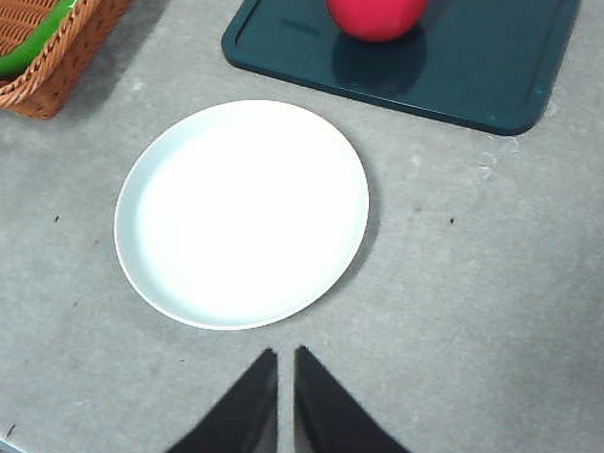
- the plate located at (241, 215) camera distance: 16 in.
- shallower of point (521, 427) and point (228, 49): Point (521, 427).
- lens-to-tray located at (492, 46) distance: 17 in.
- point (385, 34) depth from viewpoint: 17 in.
